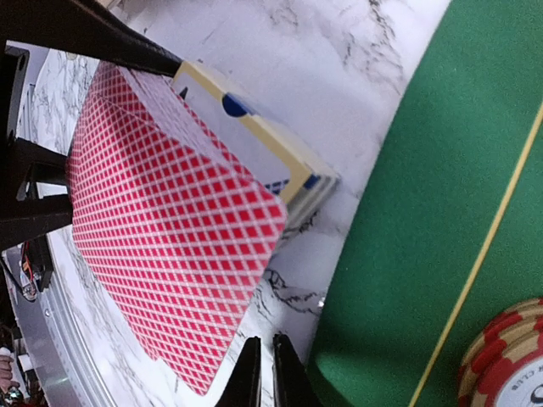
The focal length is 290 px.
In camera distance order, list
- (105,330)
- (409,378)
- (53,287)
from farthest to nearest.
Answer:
(53,287), (105,330), (409,378)

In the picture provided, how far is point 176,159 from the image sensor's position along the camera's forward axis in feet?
0.238

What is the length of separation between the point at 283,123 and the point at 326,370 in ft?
0.267

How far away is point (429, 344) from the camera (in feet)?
0.218

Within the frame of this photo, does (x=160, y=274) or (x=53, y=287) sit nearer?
(x=160, y=274)

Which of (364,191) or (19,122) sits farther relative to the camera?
(19,122)

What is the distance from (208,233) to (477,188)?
0.223 ft

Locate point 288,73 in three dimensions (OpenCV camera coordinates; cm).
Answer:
(0.8, -4.3, 9.2)

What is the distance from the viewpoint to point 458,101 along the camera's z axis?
0.205ft

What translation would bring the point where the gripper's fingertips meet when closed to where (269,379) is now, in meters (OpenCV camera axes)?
(0.001, 0.017, 0.005)

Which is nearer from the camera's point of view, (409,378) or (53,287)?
(409,378)

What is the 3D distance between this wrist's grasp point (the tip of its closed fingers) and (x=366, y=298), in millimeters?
40

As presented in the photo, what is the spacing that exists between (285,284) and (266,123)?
52mm

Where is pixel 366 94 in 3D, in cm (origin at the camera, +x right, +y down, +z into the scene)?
(3.0, -3.1, 7.8)

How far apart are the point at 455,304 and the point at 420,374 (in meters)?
0.024

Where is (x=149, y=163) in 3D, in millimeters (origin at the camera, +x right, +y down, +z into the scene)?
(-32, -11, 76)

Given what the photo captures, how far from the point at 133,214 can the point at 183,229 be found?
21 millimetres

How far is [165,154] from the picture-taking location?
74mm

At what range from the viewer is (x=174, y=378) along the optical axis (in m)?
0.131

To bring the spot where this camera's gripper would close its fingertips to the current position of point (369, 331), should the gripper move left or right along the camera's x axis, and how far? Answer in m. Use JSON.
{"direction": "right", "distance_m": 0.030}

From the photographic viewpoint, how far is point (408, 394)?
68 millimetres

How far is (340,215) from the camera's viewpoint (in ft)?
0.275

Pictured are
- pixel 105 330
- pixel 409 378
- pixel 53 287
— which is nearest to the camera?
pixel 409 378

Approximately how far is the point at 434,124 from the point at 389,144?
14 millimetres

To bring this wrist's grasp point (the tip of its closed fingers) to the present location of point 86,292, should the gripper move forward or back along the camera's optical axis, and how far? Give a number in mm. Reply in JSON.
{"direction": "forward", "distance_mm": 95}

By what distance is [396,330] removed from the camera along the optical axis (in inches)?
2.84

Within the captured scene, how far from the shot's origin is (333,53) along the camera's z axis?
0.273 ft
